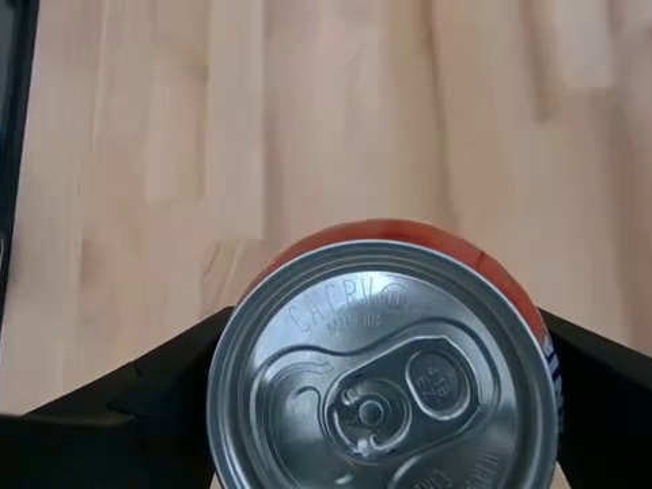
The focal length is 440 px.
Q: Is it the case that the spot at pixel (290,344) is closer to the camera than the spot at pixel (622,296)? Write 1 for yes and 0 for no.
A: 1
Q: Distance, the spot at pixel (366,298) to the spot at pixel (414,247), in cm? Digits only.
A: 1.2
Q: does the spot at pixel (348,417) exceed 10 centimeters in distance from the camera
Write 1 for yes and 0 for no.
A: 0
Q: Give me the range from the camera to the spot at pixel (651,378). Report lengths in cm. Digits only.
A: 6.7
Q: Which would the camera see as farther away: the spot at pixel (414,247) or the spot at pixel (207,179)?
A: spot at pixel (207,179)
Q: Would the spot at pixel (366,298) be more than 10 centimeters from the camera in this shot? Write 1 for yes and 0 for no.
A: 0
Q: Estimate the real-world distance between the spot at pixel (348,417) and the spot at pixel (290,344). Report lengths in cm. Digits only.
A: 1.5
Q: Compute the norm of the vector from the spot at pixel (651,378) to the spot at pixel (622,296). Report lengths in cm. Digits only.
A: 27.7
